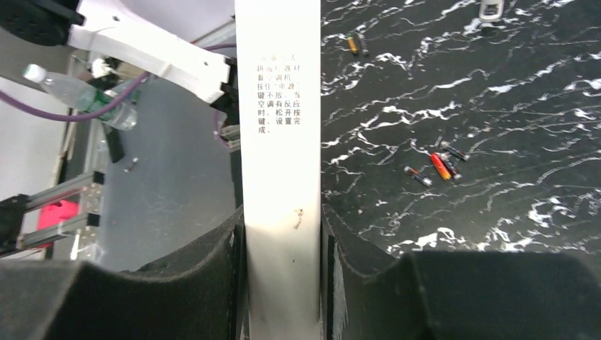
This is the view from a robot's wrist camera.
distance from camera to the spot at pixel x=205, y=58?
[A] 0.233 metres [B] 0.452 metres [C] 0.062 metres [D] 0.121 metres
B
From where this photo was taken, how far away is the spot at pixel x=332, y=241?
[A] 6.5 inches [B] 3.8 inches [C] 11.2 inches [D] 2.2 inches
B
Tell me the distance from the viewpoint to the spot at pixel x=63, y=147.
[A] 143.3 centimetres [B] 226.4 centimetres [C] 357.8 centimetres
B
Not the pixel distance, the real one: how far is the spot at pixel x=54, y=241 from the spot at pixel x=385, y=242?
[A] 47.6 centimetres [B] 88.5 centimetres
B
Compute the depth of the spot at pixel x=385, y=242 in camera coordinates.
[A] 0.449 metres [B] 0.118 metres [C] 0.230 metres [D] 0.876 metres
A
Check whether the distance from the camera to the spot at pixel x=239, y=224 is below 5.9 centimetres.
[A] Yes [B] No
B
